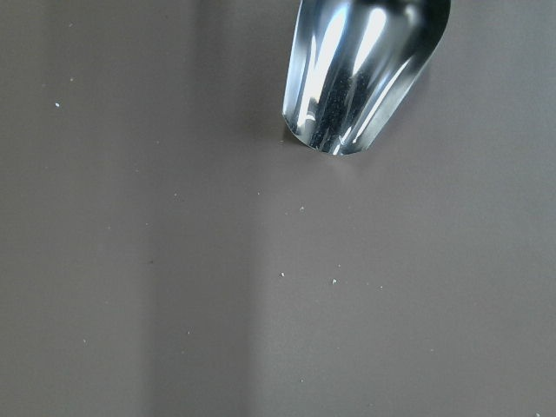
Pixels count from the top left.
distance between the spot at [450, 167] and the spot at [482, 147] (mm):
27
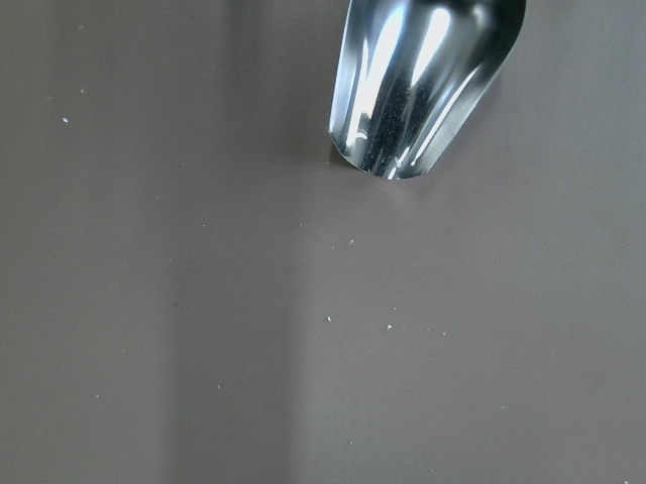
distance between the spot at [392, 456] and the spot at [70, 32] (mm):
362
